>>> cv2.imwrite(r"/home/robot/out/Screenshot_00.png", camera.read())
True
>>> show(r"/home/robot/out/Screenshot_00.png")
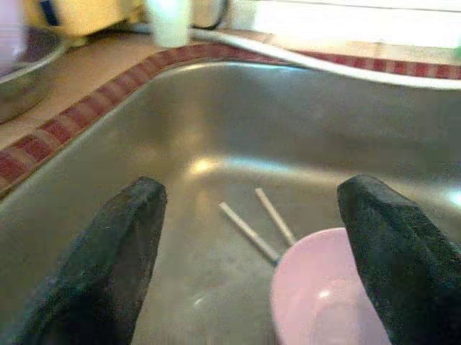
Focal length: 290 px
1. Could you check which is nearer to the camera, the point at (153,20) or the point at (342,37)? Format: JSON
{"answer": "point at (153,20)"}
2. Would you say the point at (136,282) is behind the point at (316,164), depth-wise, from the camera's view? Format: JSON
{"answer": false}
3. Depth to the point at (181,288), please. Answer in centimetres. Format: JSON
{"answer_cm": 26.3}
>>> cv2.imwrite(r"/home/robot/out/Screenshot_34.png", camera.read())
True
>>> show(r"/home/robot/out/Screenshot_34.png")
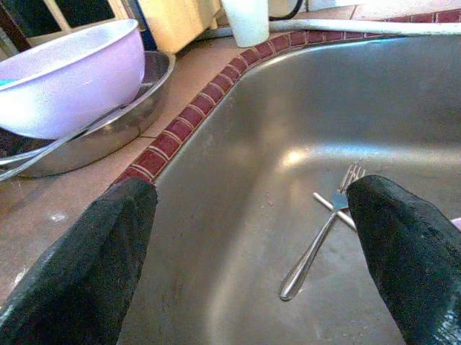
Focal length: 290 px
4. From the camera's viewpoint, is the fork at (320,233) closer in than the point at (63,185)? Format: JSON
{"answer": false}
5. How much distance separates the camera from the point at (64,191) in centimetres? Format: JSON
{"answer_cm": 19.5}
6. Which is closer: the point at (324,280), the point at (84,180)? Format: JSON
{"answer": "point at (84,180)"}
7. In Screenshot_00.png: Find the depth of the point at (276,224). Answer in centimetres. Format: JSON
{"answer_cm": 32.2}
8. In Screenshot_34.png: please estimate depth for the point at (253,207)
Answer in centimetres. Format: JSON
{"answer_cm": 31.7}
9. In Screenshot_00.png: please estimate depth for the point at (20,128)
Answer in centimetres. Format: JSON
{"answer_cm": 17.6}
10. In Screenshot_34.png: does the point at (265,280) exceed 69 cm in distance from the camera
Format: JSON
{"answer": false}
